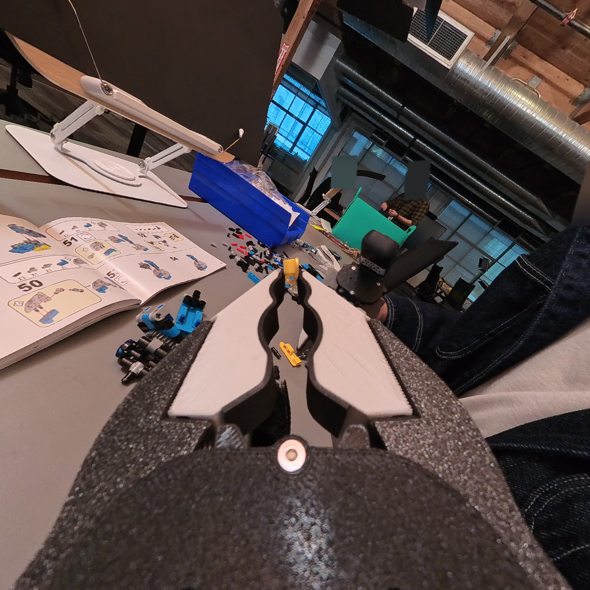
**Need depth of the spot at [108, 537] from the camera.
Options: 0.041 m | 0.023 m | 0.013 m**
0.041 m

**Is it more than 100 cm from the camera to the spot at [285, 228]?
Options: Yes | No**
No

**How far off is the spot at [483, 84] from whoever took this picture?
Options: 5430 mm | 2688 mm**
2688 mm

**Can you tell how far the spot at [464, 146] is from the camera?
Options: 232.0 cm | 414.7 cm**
414.7 cm

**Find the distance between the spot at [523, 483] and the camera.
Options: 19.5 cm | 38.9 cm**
19.5 cm

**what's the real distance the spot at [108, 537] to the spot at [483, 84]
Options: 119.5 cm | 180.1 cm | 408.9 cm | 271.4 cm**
408.9 cm

